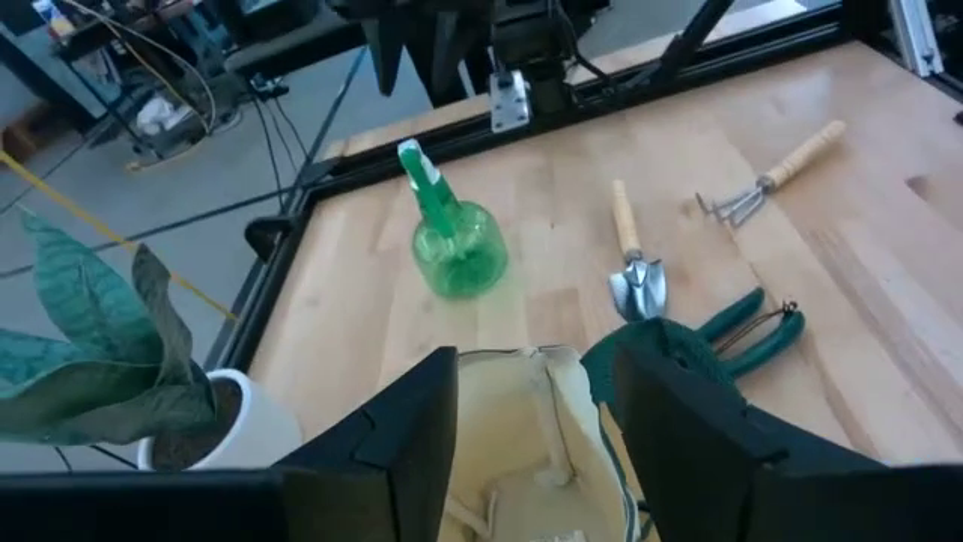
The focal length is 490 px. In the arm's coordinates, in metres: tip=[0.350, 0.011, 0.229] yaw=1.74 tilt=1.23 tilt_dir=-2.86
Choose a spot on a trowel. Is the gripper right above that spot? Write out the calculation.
Trowel: at (637, 285)
Where the gripper would land: below the picture
Gap right in the picture: about 0.054 m
Gap up in the picture: about 0.230 m
Picture right, in the arm's axes = (cos(yaw), sin(yaw)) = (cos(1.74), sin(1.74)) = (-0.168, 0.986)
Picture up, in the arm's axes = (-sin(yaw), cos(yaw)) = (-0.986, -0.168)
Move = gap right * picture right + gap up * picture up = 0.054 * (-0.168, 0.986) + 0.230 * (-0.986, -0.168) = (-0.236, 0.015) m
New position = tip + move = (0.350, 0.011) + (-0.236, 0.015) = (0.114, 0.026) m
Length of the move = sqrt((-0.236)^2 + 0.015^2) = 0.236 m
Lined up (within 0.02 m)? 0.236 >= 0.02, so no
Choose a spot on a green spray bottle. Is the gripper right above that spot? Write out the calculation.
Green spray bottle: at (459, 253)
Where the gripper would land: below the picture
Gap right in the picture: about -0.089 m
Gap up in the picture: about 0.278 m
Picture right, in the arm's axes = (cos(yaw), sin(yaw)) = (cos(1.74), sin(1.74)) = (-0.168, 0.986)
Picture up, in the arm's axes = (-sin(yaw), cos(yaw)) = (-0.986, -0.168)
Move = gap right * picture right + gap up * picture up = -0.089 * (-0.168, 0.986) + 0.278 * (-0.986, -0.168) = (-0.259, -0.134) m
New position = tip + move = (0.350, 0.011) + (-0.259, -0.134) = (0.091, -0.123) m
Length of the move = sqrt((-0.259)^2 + (-0.134)^2) = 0.292 m
Lined up (within 0.02 m)? 0.292 >= 0.02, so no
